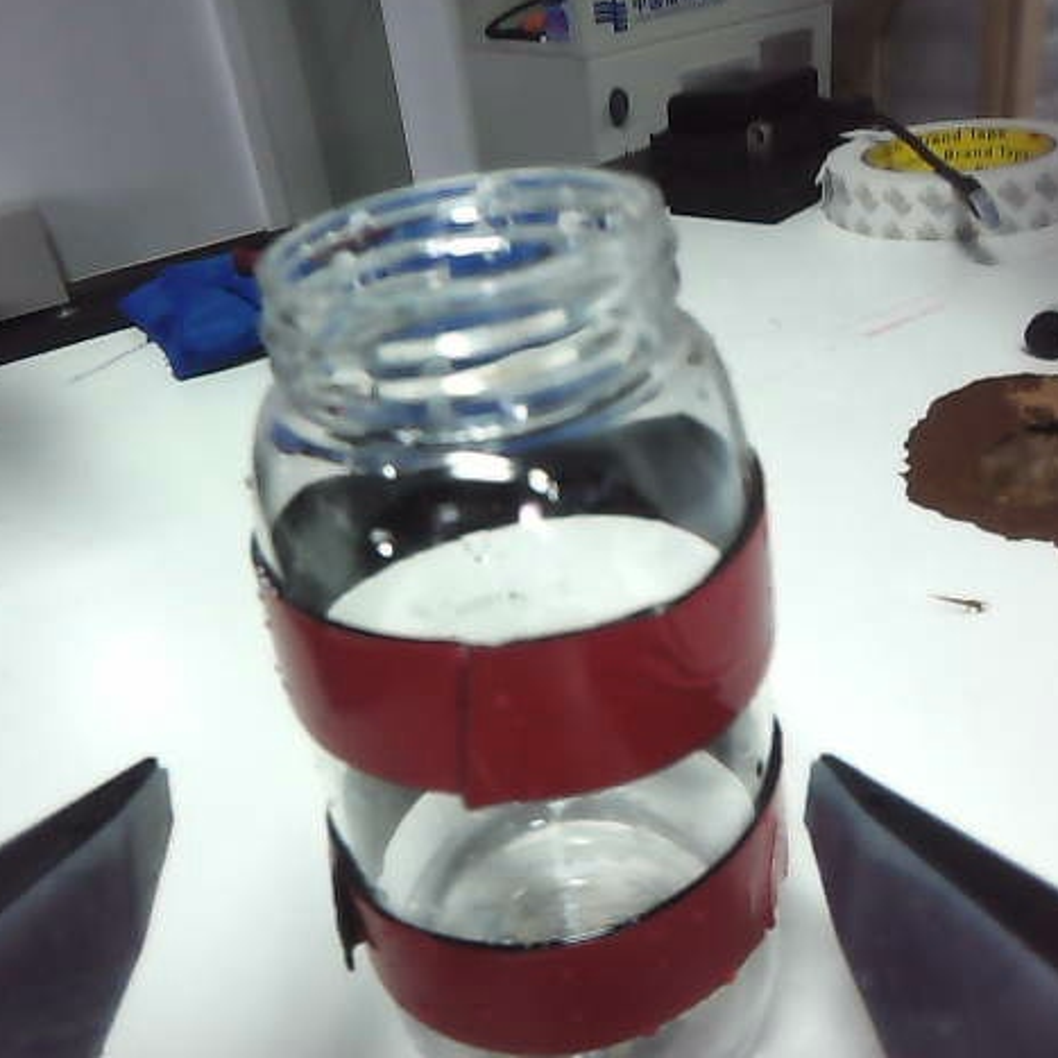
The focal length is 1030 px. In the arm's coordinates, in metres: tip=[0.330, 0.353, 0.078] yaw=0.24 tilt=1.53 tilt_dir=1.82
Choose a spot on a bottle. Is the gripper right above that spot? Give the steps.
Bottle: pixel (513, 538)
Going straight down, the gripper lands: below the image
Gap right in the image ≈ 0.016 m
Gap up in the image ≈ 0.023 m
Image right, in the arm's axes = (cos(yaw), sin(yaw)) = (cos(0.24), sin(0.24)) = (0.971, 0.238)
Image up, in the arm's axes = (-sin(yaw), cos(yaw)) = (-0.238, 0.971)
Move = gap right × image right + gap up × image up = 0.016 × (0.971, 0.238) + 0.023 × (-0.238, 0.971) = (0.010, 0.026) m
New position = tip + move = (0.330, 0.353) + (0.010, 0.026) = (0.340, 0.379) m
Length of the move = √(0.010² + 0.026²) = 0.028 m
Lined up (within 0.02 m)? 0.028 ≥ 0.02, so no
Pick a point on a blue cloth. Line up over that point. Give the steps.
Blue cloth: pixel (195, 309)
Going straight down, the gripper lands: below the image
Gap right in the image ≈ -0.143 m
Gap up in the image ≈ 0.405 m
Image right, in the arm's axes = (cos(yaw), sin(yaw)) = (cos(0.24), sin(0.24)) = (0.971, 0.238)
Image up, in the arm's axes = (-sin(yaw), cos(yaw)) = (-0.238, 0.971)
Move = gap right × image right + gap up × image up = -0.143 × (0.971, 0.238) + 0.405 × (-0.238, 0.971) = (-0.235, 0.359) m
New position = tip + move = (0.330, 0.353) + (-0.235, 0.359) = (0.095, 0.712) m
Length of the move = √((-0.235)² + 0.359²) = 0.429 m
Already lined up (within 0.02 m)? 0.429 ≥ 0.02, so no
